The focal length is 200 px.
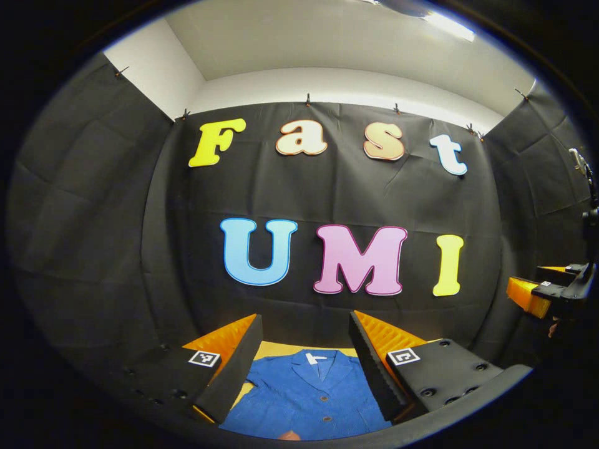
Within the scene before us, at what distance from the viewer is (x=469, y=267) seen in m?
0.647

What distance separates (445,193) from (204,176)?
1.161 m

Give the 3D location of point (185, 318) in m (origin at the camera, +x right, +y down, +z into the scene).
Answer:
(-0.646, 0.594, 0.867)

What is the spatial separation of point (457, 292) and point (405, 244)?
1.275 feet

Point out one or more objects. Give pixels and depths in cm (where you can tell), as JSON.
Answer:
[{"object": "blue button-front jacket", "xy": [309, 396]}, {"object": "wooden table", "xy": [278, 347], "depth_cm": 72.8}]

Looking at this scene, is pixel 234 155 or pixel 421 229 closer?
pixel 421 229

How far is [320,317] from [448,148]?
1144mm

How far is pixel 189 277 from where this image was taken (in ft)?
2.835

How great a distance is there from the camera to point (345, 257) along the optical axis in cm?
75.4

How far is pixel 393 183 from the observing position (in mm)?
778

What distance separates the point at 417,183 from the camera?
758 mm

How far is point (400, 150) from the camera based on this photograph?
0.807 meters

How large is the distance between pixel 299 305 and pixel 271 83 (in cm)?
161.0

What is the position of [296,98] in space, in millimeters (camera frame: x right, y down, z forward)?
(-23, -926, 1048)

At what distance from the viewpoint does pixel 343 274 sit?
2.464 feet

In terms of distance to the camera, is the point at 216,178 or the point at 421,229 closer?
the point at 421,229

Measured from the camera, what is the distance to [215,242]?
0.853 meters

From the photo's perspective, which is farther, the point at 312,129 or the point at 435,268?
the point at 312,129
